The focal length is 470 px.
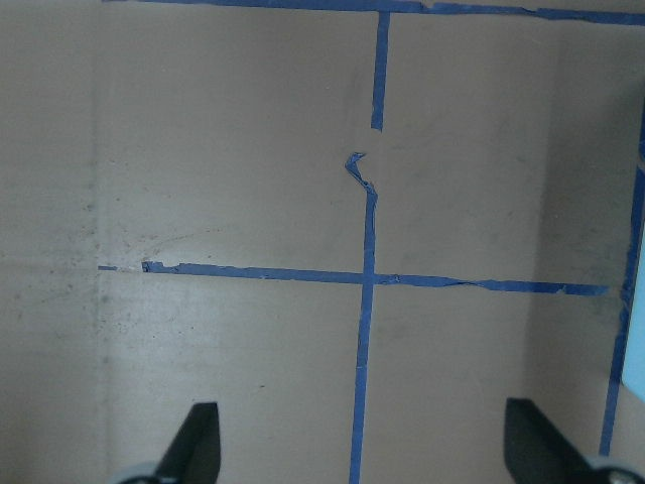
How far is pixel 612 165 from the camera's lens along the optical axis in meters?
0.41

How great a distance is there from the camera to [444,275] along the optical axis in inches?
16.89

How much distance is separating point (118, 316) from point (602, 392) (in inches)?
18.25

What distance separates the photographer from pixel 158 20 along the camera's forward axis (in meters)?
0.41

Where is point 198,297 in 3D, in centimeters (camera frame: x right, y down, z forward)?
(-12.2, 5.5, 43.6)

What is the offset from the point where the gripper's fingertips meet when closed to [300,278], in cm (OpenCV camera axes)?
(-3.7, -2.3, 27.2)

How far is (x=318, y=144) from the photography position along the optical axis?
16.39 inches

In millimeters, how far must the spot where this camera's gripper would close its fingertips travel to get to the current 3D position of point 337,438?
320

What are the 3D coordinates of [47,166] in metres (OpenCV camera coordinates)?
(-0.256, -0.066, 0.423)

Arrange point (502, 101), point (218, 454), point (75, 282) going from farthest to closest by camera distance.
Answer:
1. point (75, 282)
2. point (502, 101)
3. point (218, 454)

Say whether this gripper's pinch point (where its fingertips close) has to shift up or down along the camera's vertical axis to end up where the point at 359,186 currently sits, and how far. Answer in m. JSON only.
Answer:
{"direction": "up", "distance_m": 0.108}

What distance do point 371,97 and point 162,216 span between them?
0.711ft

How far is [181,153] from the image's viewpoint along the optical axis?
0.42 meters

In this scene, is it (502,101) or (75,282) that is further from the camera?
(75,282)

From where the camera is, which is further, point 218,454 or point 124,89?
point 124,89

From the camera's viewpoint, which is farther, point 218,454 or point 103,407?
point 103,407

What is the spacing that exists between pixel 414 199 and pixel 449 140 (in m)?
0.06

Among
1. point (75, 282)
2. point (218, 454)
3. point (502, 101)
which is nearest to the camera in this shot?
point (218, 454)

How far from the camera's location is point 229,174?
421mm

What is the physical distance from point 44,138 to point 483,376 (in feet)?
1.51

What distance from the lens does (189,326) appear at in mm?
439

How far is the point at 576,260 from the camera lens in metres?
0.42

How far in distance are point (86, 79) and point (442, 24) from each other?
317 mm

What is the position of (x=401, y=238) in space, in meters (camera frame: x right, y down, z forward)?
(0.067, 0.000, 0.426)

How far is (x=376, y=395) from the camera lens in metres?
0.44

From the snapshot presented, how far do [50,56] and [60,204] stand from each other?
0.13 meters

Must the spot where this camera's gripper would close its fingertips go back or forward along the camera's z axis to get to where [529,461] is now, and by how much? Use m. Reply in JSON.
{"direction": "back", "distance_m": 0.033}
